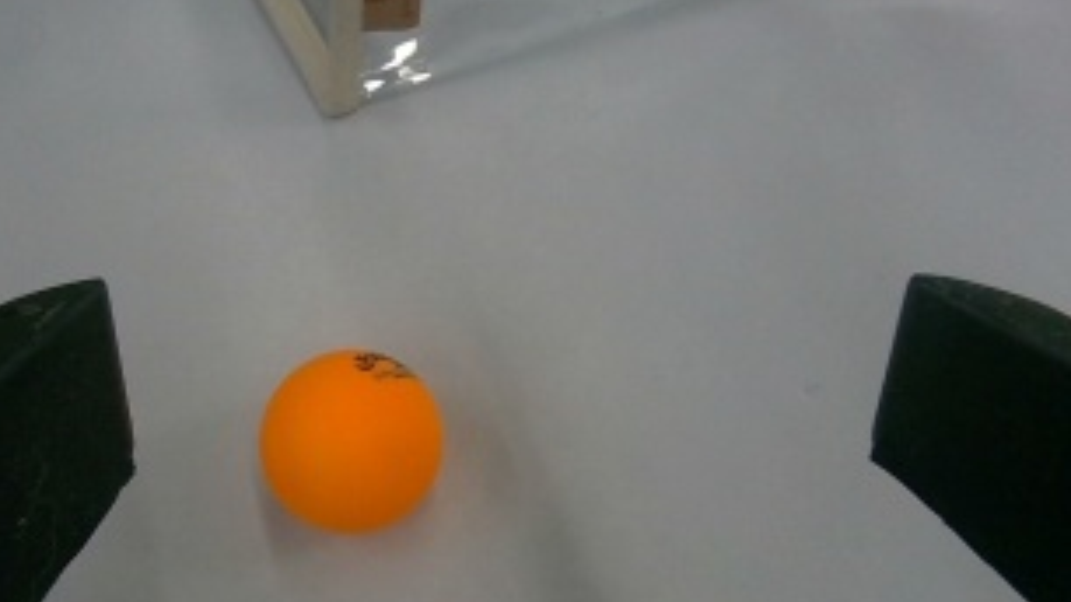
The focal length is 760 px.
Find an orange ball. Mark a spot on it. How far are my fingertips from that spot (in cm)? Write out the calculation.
Where the fingertips would meet: at (506, 376), depth ≈ 11.2 cm
Orange ball: at (351, 425), depth ≈ 15.5 cm
Ahead = object depth - fingertip depth = 15.5 - 11.2 = 4.3 cm
Right of the fingertips ≈ -2.8 cm
Down from the fingertips ≈ 1.3 cm
Total distance = √(ahead² + right² + down²) = √(4.3² + (-2.8)² + 1.3²) = 5.3 cm
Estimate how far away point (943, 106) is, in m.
0.23
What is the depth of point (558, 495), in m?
0.18
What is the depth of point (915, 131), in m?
0.23
